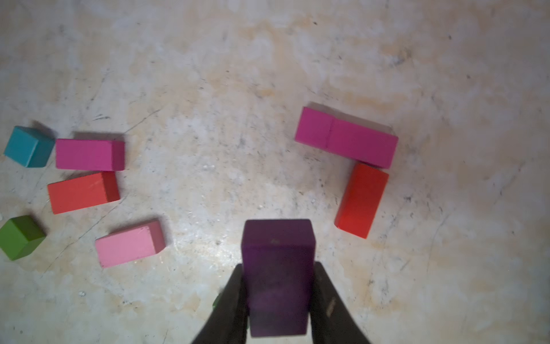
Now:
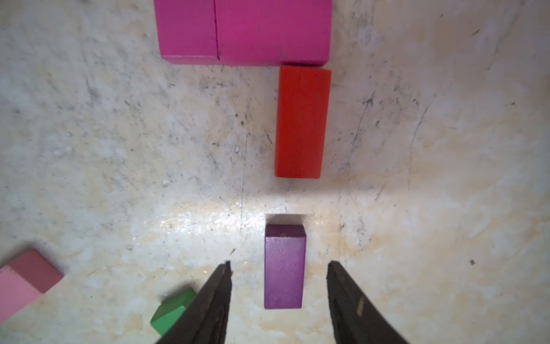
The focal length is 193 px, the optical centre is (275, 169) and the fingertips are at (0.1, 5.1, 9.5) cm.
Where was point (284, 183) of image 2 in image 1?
[338, 234]
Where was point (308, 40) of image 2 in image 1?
[379, 155]
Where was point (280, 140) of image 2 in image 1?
[345, 205]
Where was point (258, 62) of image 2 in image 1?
[345, 156]
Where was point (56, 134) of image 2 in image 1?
[210, 156]
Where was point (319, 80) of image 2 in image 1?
[381, 178]
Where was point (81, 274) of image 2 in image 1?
[177, 249]
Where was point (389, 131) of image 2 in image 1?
[418, 222]
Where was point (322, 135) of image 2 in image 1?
[374, 211]
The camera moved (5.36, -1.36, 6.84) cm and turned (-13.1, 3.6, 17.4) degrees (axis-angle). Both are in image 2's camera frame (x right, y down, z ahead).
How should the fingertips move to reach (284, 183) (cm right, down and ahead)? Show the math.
Same point in image 1: (338, 234)
Lens distortion: small
Corrected for the turn = (338, 234) rotated by (13.1, -3.6, -17.4) degrees = (332, 169)
Parallax in x = 332 - 284 = 48 px
Pixels from centre = 332 - 275 = 57 px
Depth = (focal length × move right - pixels from centre × move ahead) / parallax = (193 × 5.36 - 57 × 6.84) / 48 = (1034.48 - 389.88) / 48 = 644.6 / 48 = 13.4 cm
Right of the camera = (x - centre x) × depth / focal length = (284 - 275) × 13.4 / 193 = 0.6 cm
Down from the camera = (y - centre y) × depth / focal length = (183 - 169) × 13.4 / 193 = 1.0 cm
Offset = (right, down, depth) - fingertips = (0.6, 1.0, 13.4) - (0.1, 5.1, 9.5) = (0.5, -4.1, 3.9) cm
Between the fingers? no
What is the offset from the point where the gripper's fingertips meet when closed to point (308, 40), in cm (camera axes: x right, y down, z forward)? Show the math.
Same point in image 1: (379, 155)
Lens distortion: small
Corrected for the turn = (379, 155) rotated by (13.1, -3.6, -17.4) degrees = (354, 81)
Parallax in x = 354 - 308 = 46 px
Pixels from centre = 354 - 275 = 79 px
Depth = (focal length × move right - pixels from centre × move ahead) / parallax = (193 × 5.36 - 79 × 6.84) / 46 = (1034.48 - 540.36) / 46 = 494.12 / 46 = 10.7 cm
Right of the camera ≈ 1.8 cm
Down from the camera ≈ -6.7 cm
Offset = (right, down, depth) - fingertips = (1.8, -6.7, 10.7) - (0.1, 5.1, 9.5) = (1.7, -11.8, 1.2) cm
Between the fingers? no
